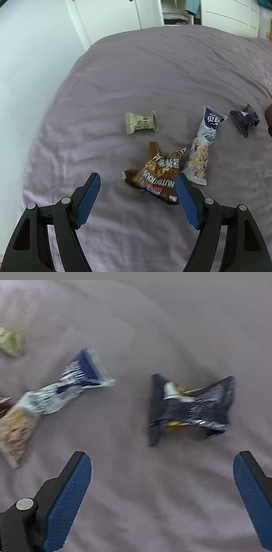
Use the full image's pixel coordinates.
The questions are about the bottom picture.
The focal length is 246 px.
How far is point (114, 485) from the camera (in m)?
0.186
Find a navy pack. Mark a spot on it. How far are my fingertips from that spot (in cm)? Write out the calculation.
Where the fingertips would meet: pixel (164, 457), depth ≈ 12.9 cm
Navy pack: pixel (191, 409), depth ≈ 18.7 cm
Forward = object depth - fingertip depth = 18.7 - 12.9 = 5.8 cm
Right of the fingertips ≈ 2.2 cm
Down from the fingertips ≈ -2.2 cm
Total distance = √(forward² + right² + down²) = √(5.8² + 2.2² + (-2.2)²) = 6.6 cm
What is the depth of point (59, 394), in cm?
20.5
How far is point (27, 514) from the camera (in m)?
0.063
